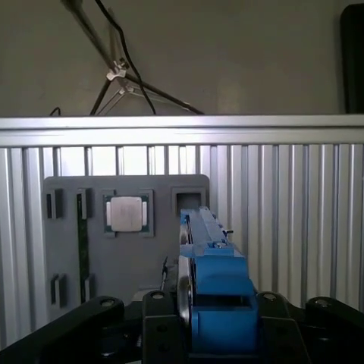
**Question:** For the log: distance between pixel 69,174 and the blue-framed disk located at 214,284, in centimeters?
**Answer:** It's about 31.7 centimeters.

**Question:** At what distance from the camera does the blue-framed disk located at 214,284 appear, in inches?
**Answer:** Around 3.9 inches.

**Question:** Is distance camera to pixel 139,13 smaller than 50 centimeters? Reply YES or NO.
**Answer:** NO

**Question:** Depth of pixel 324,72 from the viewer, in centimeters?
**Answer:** Looks like 117.1 centimeters.

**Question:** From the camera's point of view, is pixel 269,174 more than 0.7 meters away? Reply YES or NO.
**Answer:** NO

